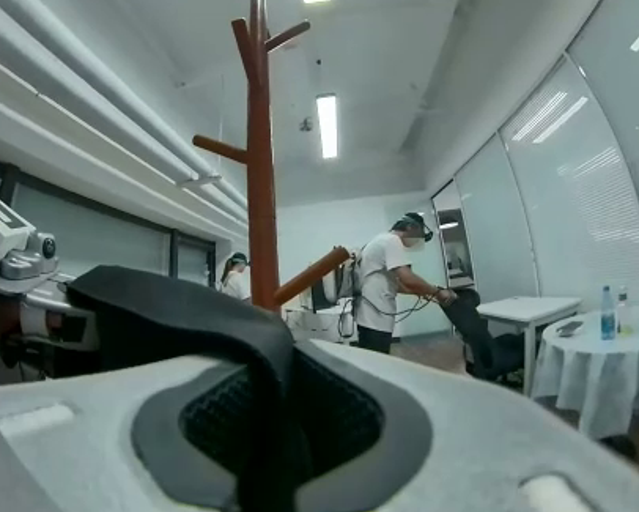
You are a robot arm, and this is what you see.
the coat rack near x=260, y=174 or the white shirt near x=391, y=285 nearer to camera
the coat rack
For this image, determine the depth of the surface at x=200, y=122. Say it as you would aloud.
two hundred thirty-nine centimetres
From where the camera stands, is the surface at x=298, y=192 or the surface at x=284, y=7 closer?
the surface at x=284, y=7
